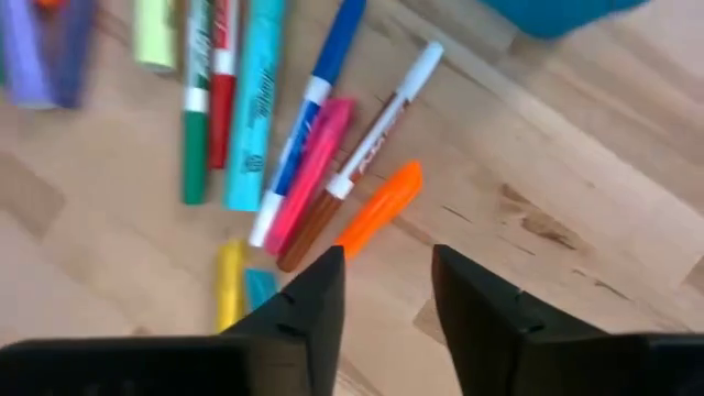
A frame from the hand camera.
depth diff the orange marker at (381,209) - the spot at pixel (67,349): 141 millimeters
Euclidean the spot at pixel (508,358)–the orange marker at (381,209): 118 millimeters
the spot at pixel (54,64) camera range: 183 millimeters
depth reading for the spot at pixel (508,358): 62 millimeters
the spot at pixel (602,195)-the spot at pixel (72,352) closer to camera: the spot at pixel (72,352)
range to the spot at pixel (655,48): 174 millimeters
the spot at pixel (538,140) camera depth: 179 millimeters
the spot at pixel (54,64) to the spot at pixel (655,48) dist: 303 millimeters
